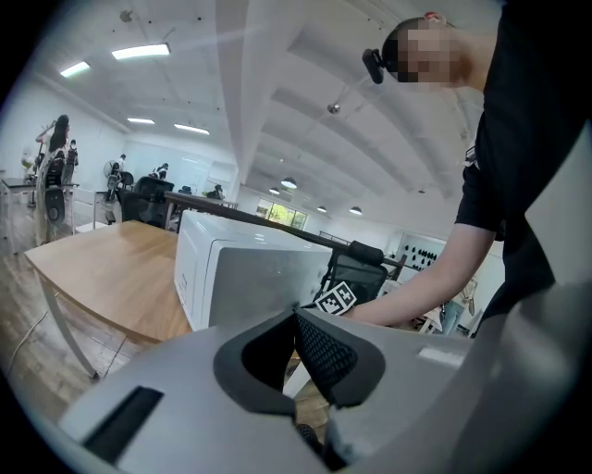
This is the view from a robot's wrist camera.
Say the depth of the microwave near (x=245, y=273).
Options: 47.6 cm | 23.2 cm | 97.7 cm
23.2 cm
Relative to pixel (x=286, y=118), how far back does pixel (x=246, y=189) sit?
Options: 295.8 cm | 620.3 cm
295.8 cm
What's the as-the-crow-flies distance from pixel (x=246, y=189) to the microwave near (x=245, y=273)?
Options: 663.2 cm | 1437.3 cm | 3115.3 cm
663.2 cm
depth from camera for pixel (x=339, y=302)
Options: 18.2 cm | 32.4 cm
32.4 cm
